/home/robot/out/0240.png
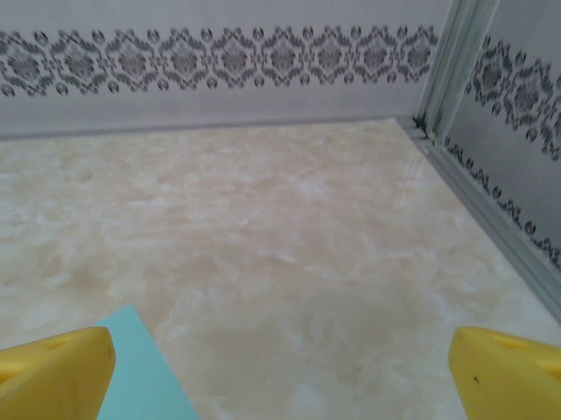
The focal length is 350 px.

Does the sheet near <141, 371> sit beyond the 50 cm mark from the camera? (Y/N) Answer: N
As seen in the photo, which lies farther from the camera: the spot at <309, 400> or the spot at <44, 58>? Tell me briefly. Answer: The spot at <44, 58>, I'd say.
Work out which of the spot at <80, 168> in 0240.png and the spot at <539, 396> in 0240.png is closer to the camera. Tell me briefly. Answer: The spot at <539, 396> in 0240.png, I think.
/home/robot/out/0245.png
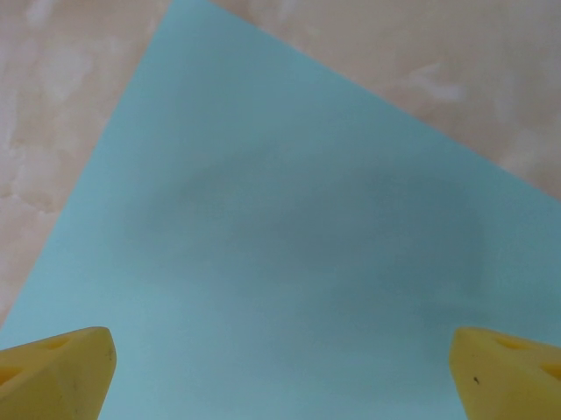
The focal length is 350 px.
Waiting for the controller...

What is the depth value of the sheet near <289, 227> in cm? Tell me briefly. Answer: Its depth is about 12.1 cm.
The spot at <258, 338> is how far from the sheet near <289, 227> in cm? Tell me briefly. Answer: roughly 4.2 cm
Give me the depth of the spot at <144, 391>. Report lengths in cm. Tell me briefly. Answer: Close to 13.6 cm.
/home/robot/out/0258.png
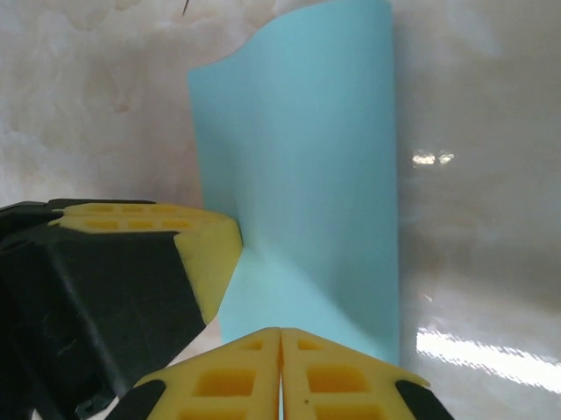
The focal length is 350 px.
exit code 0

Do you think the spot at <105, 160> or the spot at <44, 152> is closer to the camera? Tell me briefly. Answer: The nearer one is the spot at <105, 160>.
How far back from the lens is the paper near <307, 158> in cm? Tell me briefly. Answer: Somewhere near 12.2 cm.
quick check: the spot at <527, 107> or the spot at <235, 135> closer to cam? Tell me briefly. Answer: The spot at <527, 107> is closest.
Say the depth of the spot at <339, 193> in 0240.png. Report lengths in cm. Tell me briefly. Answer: Looks like 33.8 cm.
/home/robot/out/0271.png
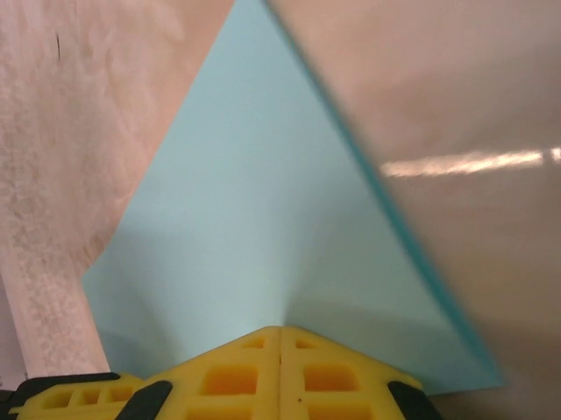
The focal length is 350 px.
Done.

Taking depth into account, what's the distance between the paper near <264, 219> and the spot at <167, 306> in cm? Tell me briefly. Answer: About 7.5 cm.
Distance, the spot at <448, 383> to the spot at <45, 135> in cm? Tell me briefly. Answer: approx 24.9 cm
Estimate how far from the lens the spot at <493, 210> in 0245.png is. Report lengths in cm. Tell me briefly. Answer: Roughly 10.7 cm from the viewpoint.
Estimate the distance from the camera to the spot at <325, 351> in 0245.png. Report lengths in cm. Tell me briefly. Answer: Looks like 12.0 cm.
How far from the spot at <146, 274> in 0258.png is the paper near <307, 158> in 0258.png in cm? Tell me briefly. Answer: Roughly 6.5 cm.
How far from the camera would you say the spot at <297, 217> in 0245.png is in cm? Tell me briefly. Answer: The camera is 12.1 cm from the spot at <297, 217> in 0245.png.
